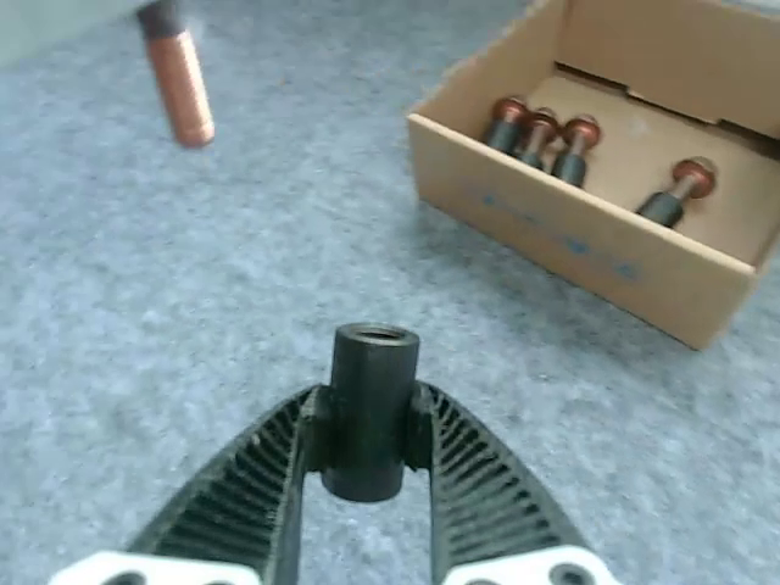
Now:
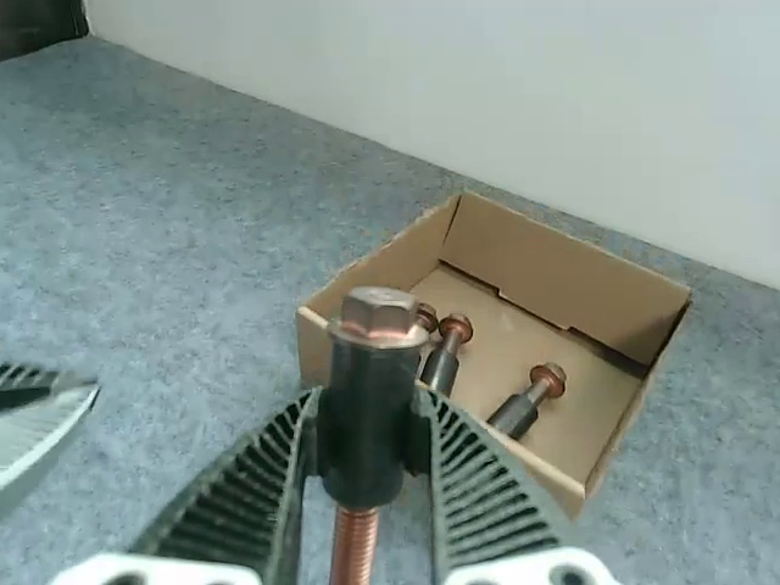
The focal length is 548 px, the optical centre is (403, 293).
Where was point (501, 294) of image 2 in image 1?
[631, 92]
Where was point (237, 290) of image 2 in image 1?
[340, 120]
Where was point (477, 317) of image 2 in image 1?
[604, 118]
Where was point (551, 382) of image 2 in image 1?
[699, 177]
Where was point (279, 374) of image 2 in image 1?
[396, 197]
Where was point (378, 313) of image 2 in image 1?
moved
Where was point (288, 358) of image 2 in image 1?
[403, 181]
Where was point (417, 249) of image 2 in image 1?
[531, 47]
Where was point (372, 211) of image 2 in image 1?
[472, 21]
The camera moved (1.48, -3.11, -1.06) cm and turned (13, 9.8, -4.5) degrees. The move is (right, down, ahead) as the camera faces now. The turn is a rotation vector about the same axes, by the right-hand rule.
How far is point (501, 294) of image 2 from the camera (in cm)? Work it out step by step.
Match in image 1: (631, 92)
Lens distortion: small
Corrected for the turn = (631, 92) rotated by (-13, -9.8, 4.5) degrees = (528, 244)
Disparity in y = 244 − 294 = -50 px
Pixels from centre = 244 − 293 = -49 px
Depth = (focal length × move down − pixels from centre × move ahead) ÷ disparity = (548 × (-3.11) − (-49) × (-1.06)) ÷ (-50) = (-1704.28 − 51.94) ÷ (-50) = -1756.22 ÷ (-50) = 35.1 cm
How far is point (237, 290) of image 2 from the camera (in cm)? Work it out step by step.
Match in image 1: (340, 120)
Lens distortion: small
Corrected for the turn = (340, 120) rotated by (-13, -9.8, 4.5) degrees = (256, 239)
Disparity in y = 239 − 290 = -51 px
Pixels from centre = 239 − 293 = -54 px
Depth = (focal length × move down − pixels from centre × move ahead) ÷ disparity = (548 × (-3.11) − (-54) × (-1.06)) ÷ (-51) = (-1704.28 − 57.24) ÷ (-51) = -1761.52 ÷ (-51) = 34.5 cm
